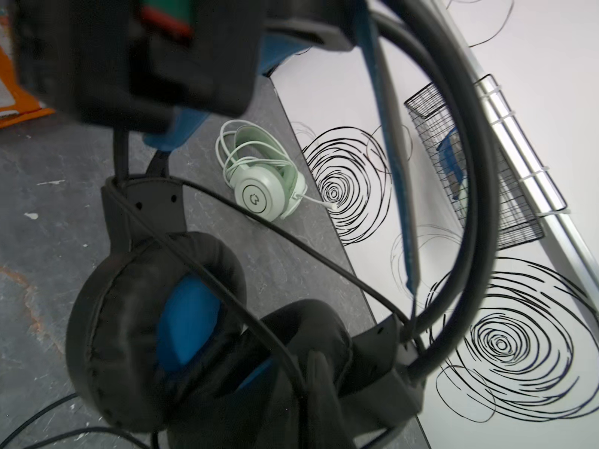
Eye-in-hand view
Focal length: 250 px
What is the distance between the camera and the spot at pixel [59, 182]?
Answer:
12.2in.
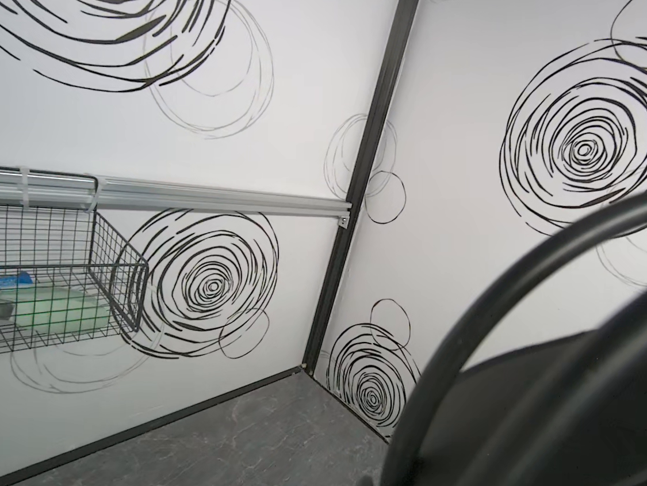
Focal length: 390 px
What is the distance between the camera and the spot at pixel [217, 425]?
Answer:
31.2in.
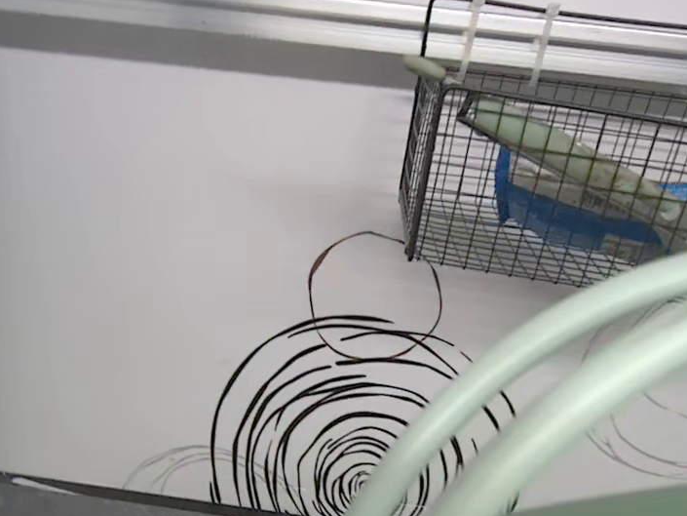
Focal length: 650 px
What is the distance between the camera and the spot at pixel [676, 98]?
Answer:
19.6in.
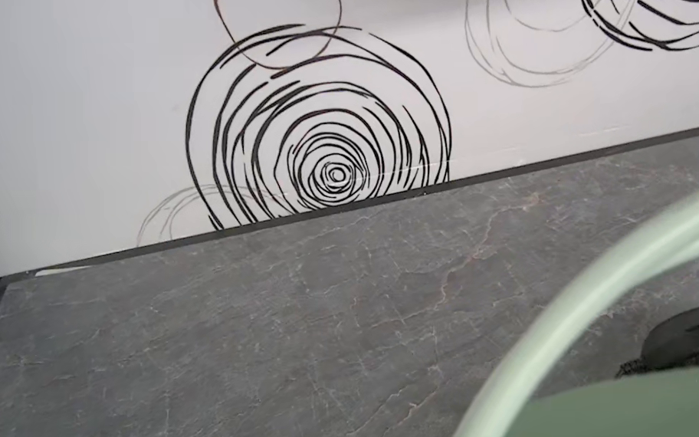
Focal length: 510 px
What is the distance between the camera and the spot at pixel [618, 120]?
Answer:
25.7in.
